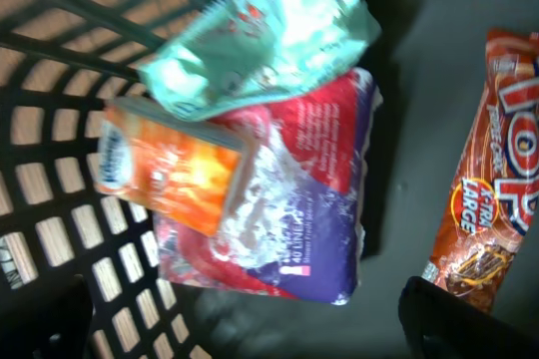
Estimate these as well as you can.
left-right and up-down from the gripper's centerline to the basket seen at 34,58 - left 0.092m; up 0.058m
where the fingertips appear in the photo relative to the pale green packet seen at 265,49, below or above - below
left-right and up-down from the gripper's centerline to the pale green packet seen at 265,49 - right 0.011m; up 0.060m
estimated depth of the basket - 0.142m
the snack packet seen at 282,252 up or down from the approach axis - down
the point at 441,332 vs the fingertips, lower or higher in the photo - lower
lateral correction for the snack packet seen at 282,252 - right
